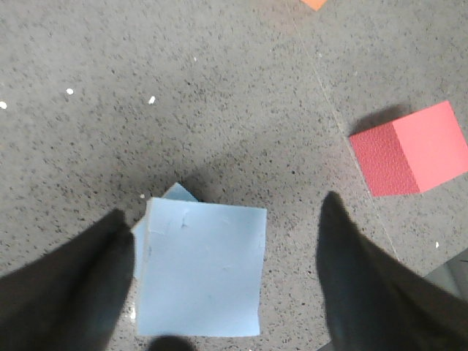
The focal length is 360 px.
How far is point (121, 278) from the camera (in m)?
0.100
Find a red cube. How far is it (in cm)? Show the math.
Pixel: (414, 153)
Edges: (399, 118), (426, 190)
Size in the image = √((426 − 399)² + (190 − 118)²) = 77 px
True size ≈ 5.9 cm
Distance = focal length × true size ÷ size in the image = 360 × 5.9 ÷ 77 = 27.6 cm
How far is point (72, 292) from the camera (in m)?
0.078
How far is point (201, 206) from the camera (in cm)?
17.6
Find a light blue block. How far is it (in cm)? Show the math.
Pixel: (200, 279)
Edges: (197, 335), (206, 203)
Size in the image = √((206 − 197)² + (335 − 203)²) = 132 px
True size ≈ 6.0 cm
Distance = focal length × true size ÷ size in the image = 360 × 6.0 ÷ 132 = 16.4 cm
